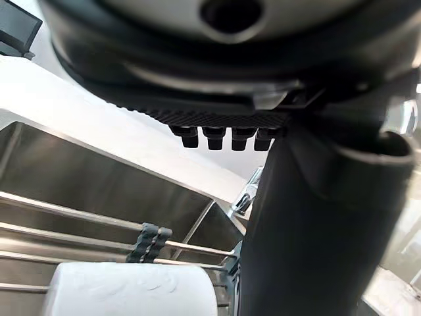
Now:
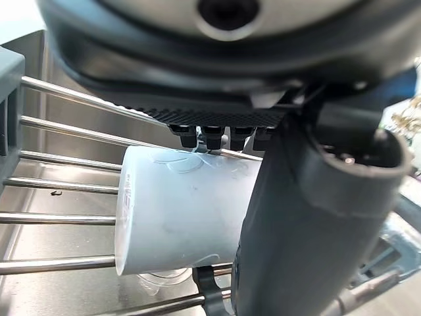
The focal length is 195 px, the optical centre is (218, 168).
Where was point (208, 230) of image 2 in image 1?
out of view
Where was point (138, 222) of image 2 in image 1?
out of view
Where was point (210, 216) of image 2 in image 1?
out of view
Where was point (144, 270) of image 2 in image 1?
out of view
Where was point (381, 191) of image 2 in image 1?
on the gripper
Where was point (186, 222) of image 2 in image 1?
out of view
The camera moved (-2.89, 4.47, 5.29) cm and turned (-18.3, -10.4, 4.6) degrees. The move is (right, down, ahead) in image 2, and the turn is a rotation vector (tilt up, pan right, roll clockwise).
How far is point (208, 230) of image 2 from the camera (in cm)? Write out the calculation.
Same point in image 1: out of view, so can't triangulate
Depth by eye ≈ 10.2 cm
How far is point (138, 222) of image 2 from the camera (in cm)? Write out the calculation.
Same point in image 1: out of view, so can't triangulate
Depth by eye ≈ 9.2 cm
